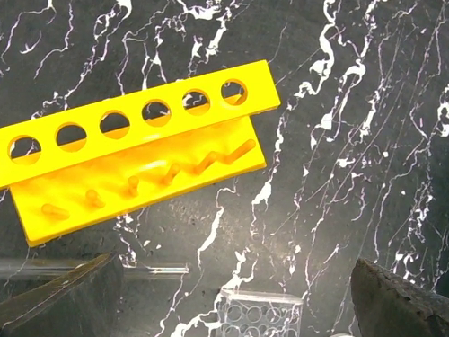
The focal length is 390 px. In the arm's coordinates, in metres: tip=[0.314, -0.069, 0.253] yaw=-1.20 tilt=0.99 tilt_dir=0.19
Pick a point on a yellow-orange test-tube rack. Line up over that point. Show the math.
Yellow-orange test-tube rack: pixel (79, 182)
Going straight down, the gripper lands at: (172, 256)
Gap right in the image: about -0.085 m
Gap up in the image: about 0.064 m
Image right, in the arm's axes = (cos(yaw), sin(yaw)) = (cos(-1.20), sin(-1.20)) = (0.362, -0.932)
Image up, in the arm's axes = (-sin(yaw), cos(yaw)) = (0.932, 0.362)
Move = gap right * image right + gap up * image up = -0.085 * (0.362, -0.932) + 0.064 * (0.932, 0.362) = (0.029, 0.102) m
Target = tip + move = (0.314, -0.069) + (0.029, 0.102) = (0.343, 0.033) m
Length of the move = sqrt(0.029^2 + 0.102^2) = 0.106 m
Already lined up (within 0.02 m)? 0.106 >= 0.02, so no
